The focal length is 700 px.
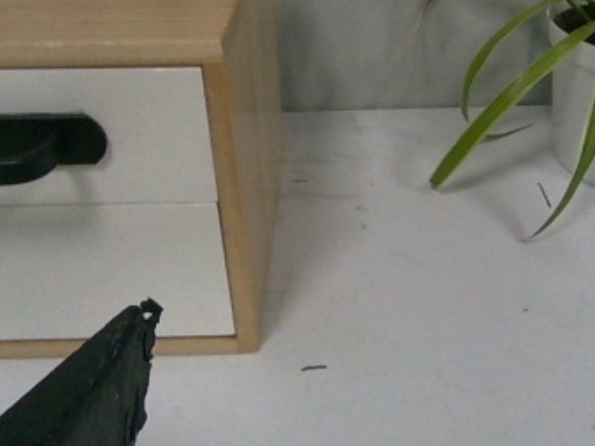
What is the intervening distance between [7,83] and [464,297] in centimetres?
31.6

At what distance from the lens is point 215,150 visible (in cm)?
36.1

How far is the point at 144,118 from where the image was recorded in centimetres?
35.1

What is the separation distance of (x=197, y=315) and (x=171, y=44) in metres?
0.173

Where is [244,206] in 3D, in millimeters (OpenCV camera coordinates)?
(-29, -10, 394)

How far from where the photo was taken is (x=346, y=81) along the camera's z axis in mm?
693

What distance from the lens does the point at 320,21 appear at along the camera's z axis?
64.9 centimetres

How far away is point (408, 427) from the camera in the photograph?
1.320 feet

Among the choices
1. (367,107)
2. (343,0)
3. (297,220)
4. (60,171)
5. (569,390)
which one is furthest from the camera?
(367,107)

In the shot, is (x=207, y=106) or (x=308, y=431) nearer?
(x=207, y=106)

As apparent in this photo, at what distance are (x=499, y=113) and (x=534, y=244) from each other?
0.340 ft

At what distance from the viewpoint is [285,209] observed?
580mm

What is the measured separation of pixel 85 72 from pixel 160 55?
0.125 ft

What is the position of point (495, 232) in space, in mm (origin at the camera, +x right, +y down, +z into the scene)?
(155, 7, 540)

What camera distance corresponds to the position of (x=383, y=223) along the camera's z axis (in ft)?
1.828

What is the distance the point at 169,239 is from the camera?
39.7 centimetres

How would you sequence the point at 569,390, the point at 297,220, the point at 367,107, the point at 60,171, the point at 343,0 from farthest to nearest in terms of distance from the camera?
the point at 367,107 > the point at 343,0 > the point at 297,220 > the point at 569,390 > the point at 60,171

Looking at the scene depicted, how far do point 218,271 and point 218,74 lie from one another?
0.124m

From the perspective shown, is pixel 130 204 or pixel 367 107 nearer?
pixel 130 204

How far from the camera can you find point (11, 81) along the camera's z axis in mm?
343

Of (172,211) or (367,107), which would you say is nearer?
(172,211)

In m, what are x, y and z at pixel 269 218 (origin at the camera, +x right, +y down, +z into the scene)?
(-0.020, -0.004, 0.520)

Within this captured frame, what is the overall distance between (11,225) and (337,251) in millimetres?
233
